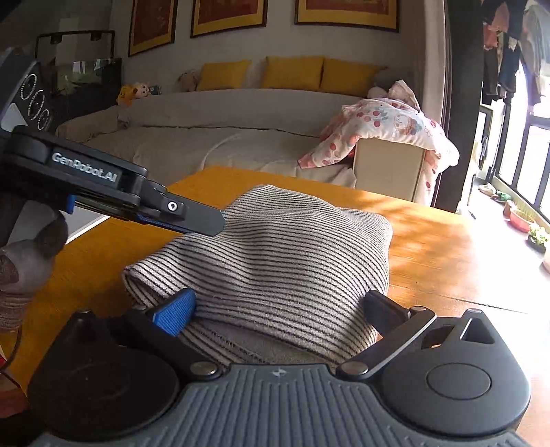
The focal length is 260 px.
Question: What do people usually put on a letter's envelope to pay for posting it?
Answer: A postage stamp

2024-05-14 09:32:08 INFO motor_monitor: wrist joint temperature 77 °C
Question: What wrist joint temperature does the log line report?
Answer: 77 °C

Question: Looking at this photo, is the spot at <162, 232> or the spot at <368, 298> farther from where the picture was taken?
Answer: the spot at <162, 232>

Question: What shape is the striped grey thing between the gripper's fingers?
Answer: It is a rounded, bulging lump with soft folds.

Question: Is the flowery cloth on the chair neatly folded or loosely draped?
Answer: Loosely draped

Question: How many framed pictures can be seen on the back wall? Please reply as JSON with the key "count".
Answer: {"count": 3}

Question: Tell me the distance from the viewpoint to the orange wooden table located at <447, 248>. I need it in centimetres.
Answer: 30.9 cm

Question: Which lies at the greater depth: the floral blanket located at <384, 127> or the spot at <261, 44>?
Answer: the spot at <261, 44>

